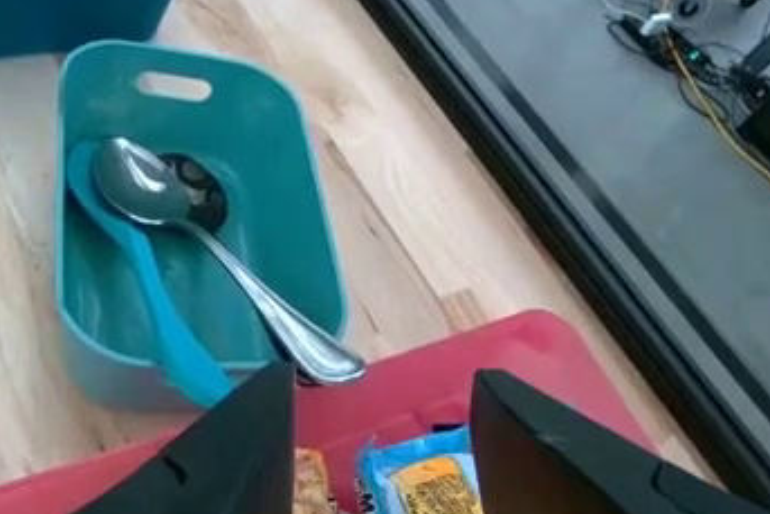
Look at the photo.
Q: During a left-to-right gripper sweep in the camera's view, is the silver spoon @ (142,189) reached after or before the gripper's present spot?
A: before
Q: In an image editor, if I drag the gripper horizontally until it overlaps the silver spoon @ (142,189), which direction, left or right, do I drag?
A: left
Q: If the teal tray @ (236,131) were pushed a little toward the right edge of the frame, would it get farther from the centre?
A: no
